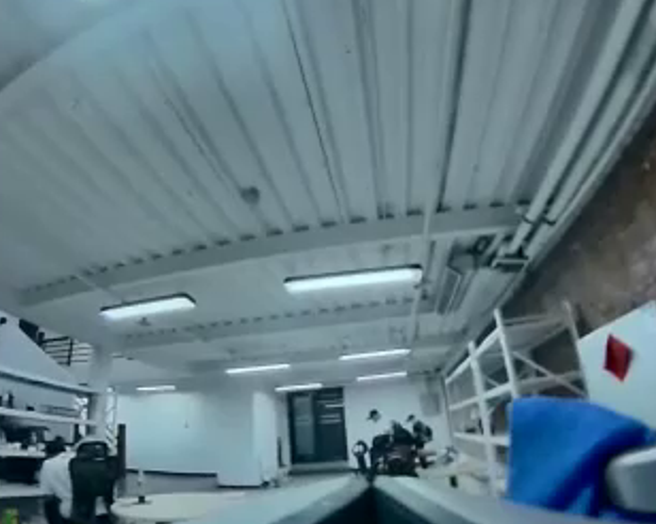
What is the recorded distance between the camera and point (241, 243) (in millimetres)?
2730

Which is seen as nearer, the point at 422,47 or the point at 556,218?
the point at 422,47

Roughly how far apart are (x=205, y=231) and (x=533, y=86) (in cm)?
249.3

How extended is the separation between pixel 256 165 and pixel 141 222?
112.1cm

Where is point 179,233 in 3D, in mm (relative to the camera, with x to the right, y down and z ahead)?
(-1228, -263, 2579)

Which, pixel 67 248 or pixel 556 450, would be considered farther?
pixel 67 248

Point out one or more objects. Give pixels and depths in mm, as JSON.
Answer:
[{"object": "blue cloth", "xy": [574, 446], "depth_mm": 103}]

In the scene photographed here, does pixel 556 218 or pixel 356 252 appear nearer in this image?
pixel 556 218

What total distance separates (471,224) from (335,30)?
1720 mm

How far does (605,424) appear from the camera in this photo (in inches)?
3.93

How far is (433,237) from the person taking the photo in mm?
2468

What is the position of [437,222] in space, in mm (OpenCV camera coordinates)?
(869, -332, 2473)

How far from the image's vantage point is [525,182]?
2192 mm

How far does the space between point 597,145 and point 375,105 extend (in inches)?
47.94

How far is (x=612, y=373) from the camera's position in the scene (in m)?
0.919

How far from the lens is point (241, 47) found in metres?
1.384

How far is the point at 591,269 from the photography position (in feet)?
5.967

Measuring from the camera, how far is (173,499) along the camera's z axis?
6.392 ft
